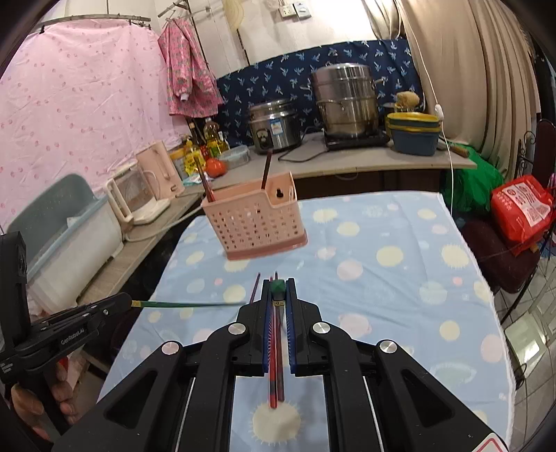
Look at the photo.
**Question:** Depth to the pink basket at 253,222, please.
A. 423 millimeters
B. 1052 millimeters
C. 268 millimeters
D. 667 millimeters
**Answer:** A

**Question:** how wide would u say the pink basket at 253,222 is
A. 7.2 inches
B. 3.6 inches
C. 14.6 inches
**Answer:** A

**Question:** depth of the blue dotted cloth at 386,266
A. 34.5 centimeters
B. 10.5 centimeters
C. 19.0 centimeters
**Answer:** A

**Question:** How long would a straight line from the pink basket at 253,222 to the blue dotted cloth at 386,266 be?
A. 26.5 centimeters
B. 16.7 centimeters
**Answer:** A

